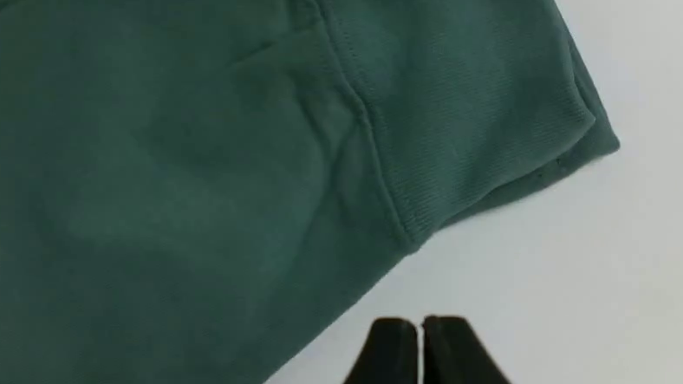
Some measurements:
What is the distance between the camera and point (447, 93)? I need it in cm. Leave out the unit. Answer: 20.4
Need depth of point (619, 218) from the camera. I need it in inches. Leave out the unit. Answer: 8.3
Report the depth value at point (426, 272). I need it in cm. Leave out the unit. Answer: 22.2
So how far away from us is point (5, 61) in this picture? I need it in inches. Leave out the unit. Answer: 8.9
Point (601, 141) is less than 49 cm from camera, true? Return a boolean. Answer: True
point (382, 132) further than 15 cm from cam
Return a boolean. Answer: True
